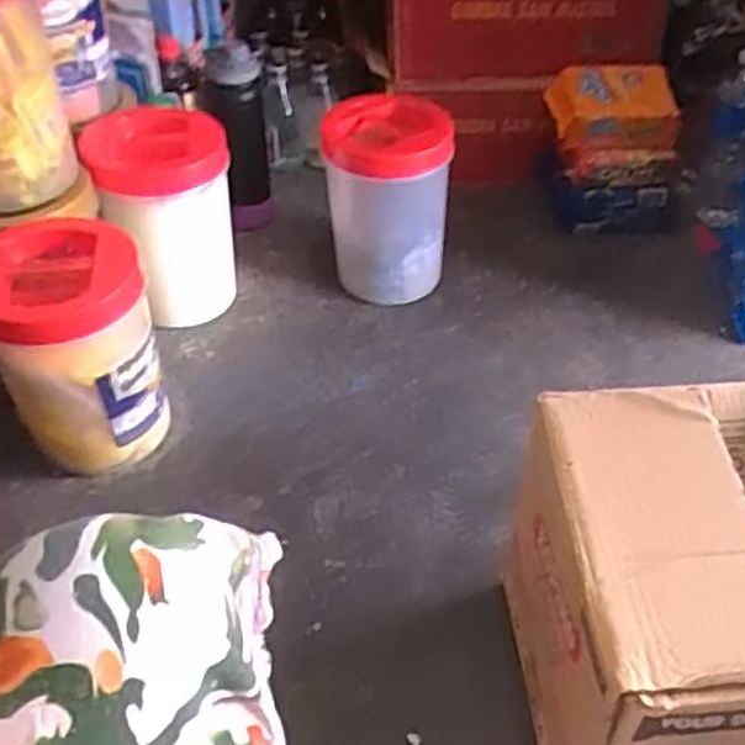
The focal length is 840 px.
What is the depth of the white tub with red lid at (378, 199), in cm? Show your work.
Endpoints: (386, 92), (386, 305)
Real span ≈ 29.1 cm
Span in pixels = 305 − 92 = 213 px
Distance = focal length × real span ÷ span in pixels = 840 × 29.1 ÷ 213 = 114.8 cm
